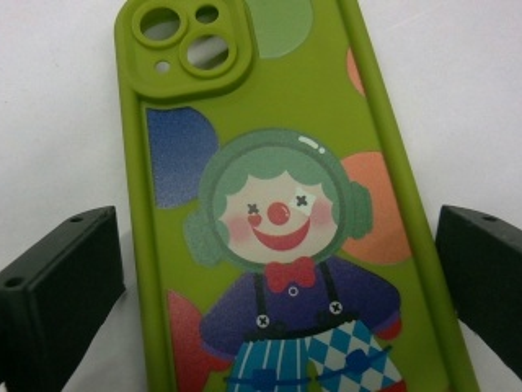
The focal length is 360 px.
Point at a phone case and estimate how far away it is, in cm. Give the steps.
Pixel: (296, 301)
Edges: (132, 211), (413, 184)
Apparent span = sqrt((413 - 132)**2 + (211 - 184)**2) = 282 px
Physical span ~ 7.7 cm
Depth = focal length * physical span / apparent span = 360 * 7.7 / 282 = 9.8 cm
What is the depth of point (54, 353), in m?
0.06
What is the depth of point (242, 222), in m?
0.10
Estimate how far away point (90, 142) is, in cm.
11.1
